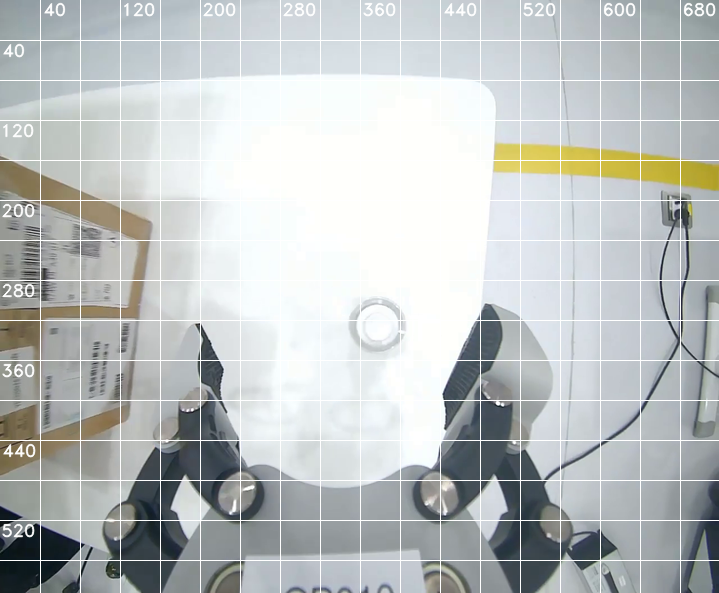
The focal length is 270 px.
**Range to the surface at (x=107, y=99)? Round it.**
0.31 metres

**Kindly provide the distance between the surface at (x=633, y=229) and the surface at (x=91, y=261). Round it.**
1.28 metres

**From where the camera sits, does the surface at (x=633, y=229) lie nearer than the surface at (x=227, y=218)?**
no

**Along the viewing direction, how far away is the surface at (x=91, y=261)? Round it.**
0.24 metres

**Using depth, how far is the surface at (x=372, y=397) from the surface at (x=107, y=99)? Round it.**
0.47 metres

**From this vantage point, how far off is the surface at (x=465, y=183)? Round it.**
0.27 metres

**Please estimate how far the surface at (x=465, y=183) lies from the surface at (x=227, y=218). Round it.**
0.25 metres

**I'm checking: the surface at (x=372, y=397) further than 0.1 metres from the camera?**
yes

